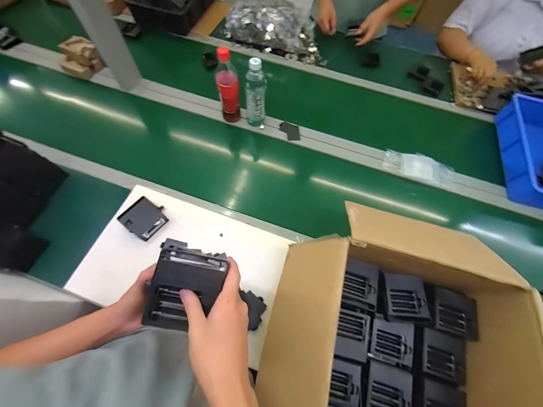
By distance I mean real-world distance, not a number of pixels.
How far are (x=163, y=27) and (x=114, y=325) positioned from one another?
1253mm

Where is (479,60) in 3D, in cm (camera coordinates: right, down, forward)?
(83.9, -58.0, 92.9)

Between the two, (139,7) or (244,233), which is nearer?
(244,233)

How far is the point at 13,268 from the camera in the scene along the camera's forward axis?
1.896 feet

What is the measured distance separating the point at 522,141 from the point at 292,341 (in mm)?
967

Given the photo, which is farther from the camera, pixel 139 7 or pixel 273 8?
pixel 139 7

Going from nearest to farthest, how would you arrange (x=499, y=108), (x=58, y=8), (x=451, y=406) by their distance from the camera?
(x=451, y=406) < (x=499, y=108) < (x=58, y=8)

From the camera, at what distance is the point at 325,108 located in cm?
118.4

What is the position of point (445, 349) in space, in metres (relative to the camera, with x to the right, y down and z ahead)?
(0.360, 0.302, 0.476)

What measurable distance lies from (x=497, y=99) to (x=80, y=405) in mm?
1385

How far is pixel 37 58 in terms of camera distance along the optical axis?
0.944 m

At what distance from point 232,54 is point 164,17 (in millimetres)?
337

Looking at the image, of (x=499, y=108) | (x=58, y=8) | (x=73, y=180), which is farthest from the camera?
(x=58, y=8)

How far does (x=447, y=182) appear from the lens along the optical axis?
738mm

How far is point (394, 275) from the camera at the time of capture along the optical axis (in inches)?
19.48

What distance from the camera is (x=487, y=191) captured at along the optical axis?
754 millimetres

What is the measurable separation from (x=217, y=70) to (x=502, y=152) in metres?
0.998

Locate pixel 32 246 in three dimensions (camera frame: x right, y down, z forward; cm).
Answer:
(-59.3, 10.6, 57.1)

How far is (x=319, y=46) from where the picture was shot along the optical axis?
3.363 ft

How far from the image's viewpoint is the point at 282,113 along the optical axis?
132.7 centimetres

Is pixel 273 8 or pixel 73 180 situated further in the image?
pixel 273 8

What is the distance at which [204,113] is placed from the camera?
33.92 inches

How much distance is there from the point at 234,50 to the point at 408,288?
1.087 meters
